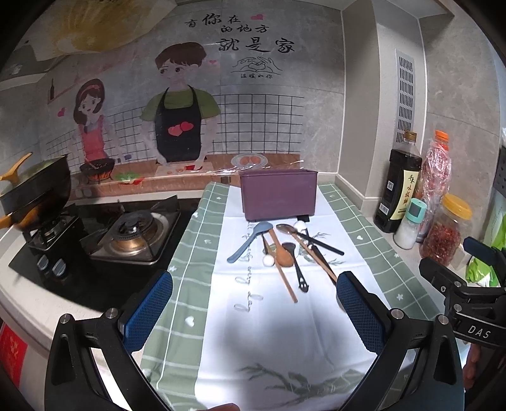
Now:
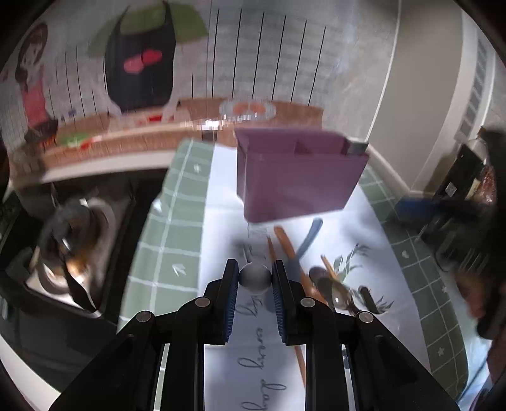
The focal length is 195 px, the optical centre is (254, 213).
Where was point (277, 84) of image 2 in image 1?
[266, 141]
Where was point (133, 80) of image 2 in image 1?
[174, 140]
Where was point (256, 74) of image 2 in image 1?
[252, 136]
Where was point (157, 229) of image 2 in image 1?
[195, 224]
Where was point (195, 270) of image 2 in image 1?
[217, 242]
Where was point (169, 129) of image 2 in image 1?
[199, 174]
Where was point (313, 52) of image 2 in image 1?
[286, 116]
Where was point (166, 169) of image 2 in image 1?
[199, 198]
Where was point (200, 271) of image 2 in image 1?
[219, 243]
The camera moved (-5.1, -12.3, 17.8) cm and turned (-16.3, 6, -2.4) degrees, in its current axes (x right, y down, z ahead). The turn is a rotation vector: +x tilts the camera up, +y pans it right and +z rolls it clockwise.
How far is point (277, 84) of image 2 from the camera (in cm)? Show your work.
Same point in image 1: (266, 141)
Lens distortion: too large to triangulate
Estimated depth ~ 32.3 cm
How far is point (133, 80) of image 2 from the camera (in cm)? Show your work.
Same point in image 1: (174, 140)
Lens distortion: too large to triangulate
Estimated depth ~ 26.5 cm
